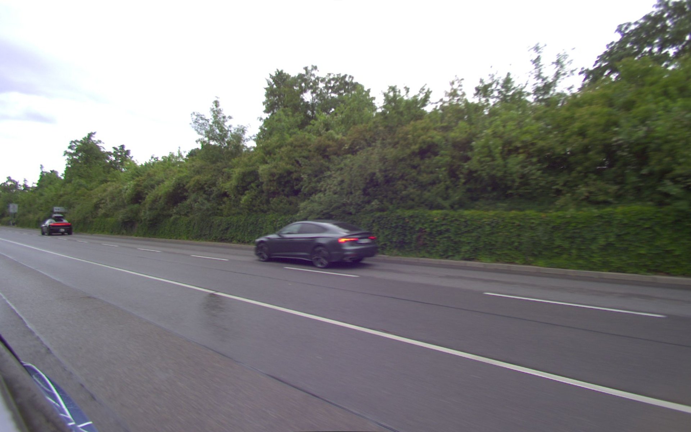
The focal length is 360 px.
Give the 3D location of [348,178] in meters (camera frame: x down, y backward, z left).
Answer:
(-1.38, -14.05, -0.35)

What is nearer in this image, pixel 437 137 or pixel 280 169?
pixel 437 137

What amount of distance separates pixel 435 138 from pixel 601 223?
605cm

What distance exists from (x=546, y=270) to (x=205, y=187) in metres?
20.4

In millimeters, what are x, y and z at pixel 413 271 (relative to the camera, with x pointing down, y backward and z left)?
(1529, -9925, -2034)

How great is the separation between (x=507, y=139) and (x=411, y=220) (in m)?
3.91

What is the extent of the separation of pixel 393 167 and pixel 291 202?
5.92 m

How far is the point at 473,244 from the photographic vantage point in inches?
427

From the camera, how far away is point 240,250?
58.0ft

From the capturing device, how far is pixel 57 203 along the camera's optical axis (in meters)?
54.4

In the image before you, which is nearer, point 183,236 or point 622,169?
point 622,169

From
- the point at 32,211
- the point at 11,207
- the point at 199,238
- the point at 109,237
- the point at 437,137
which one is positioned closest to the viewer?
the point at 437,137

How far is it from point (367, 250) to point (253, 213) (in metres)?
11.3

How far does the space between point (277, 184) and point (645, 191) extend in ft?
47.0

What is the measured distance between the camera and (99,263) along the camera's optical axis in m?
13.5

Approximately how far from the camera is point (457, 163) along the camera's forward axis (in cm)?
1278

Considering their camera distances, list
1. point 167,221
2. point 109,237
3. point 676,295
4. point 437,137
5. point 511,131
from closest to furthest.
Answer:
1. point 676,295
2. point 511,131
3. point 437,137
4. point 167,221
5. point 109,237

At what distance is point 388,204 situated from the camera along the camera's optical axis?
13378 millimetres

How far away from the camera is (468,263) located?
34.4 feet

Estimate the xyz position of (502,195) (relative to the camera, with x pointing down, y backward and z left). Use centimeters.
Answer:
(-61, -1180, -533)

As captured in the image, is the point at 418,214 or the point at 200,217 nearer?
the point at 418,214

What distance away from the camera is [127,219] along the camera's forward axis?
3009 centimetres

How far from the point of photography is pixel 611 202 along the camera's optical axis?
9.60 m
